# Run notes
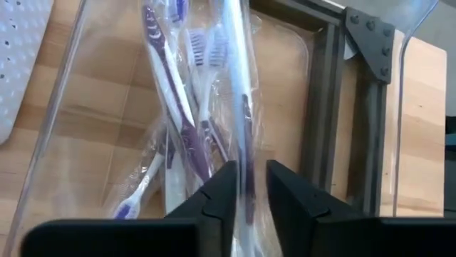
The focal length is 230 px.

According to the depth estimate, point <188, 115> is 14 centimetres from the camera.
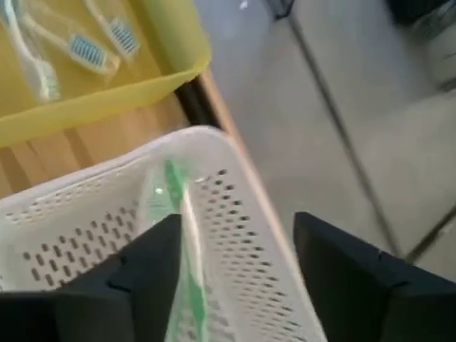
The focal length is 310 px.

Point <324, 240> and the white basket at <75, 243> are 18 centimetres apart.
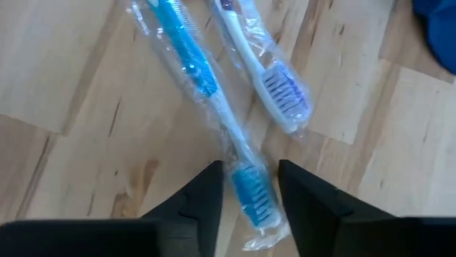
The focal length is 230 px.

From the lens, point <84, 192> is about 10 centimetres away.
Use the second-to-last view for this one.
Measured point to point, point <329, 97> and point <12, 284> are 172 centimetres apart.
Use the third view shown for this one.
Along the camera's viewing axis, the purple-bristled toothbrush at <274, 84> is 10 centimetres out.
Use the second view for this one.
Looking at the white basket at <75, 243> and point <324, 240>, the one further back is the white basket at <75, 243>.
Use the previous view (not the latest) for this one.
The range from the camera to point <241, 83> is 140 centimetres.
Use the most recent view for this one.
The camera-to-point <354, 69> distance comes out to 12 centimetres.
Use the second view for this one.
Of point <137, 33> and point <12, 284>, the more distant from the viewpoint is point <137, 33>.
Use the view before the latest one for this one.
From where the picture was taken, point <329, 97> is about 169 centimetres away.
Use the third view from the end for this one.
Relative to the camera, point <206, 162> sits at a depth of 14 centimetres.
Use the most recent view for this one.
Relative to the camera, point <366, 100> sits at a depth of 12 centimetres.
